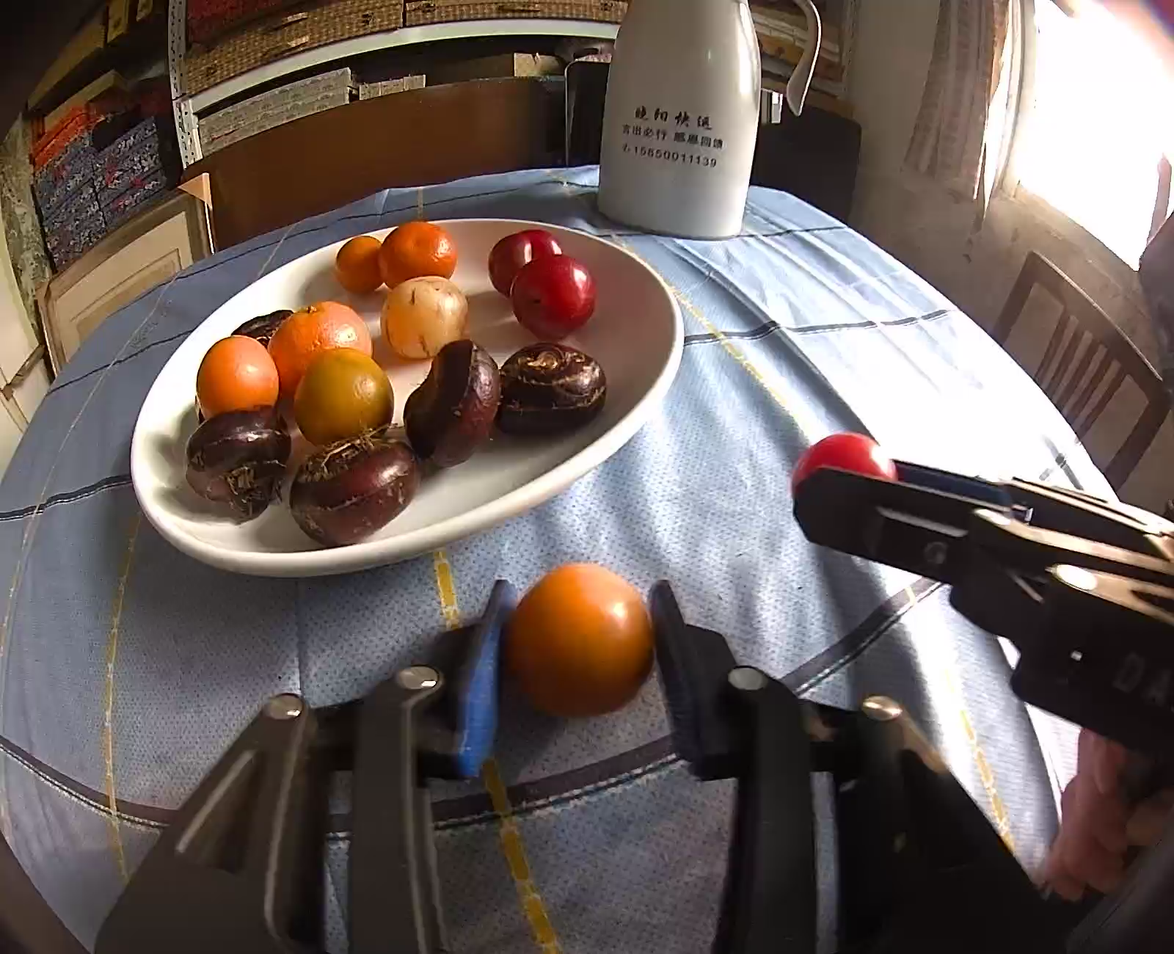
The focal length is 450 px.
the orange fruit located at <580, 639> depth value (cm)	9.3
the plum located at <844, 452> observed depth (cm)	10.1
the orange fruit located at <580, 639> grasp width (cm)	3.4
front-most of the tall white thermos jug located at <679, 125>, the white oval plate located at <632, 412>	white oval plate
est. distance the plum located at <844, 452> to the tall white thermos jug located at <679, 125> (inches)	12.4
